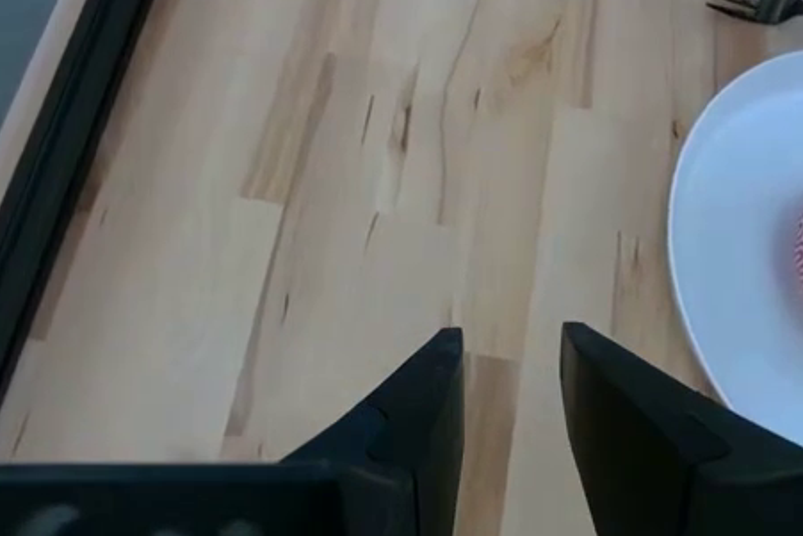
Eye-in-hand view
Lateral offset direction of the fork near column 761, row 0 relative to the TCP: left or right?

right

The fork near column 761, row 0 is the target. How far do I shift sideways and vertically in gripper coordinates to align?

right: 0.185 metres, then up: 0.082 metres

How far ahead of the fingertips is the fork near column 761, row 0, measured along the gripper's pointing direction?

0.305 metres

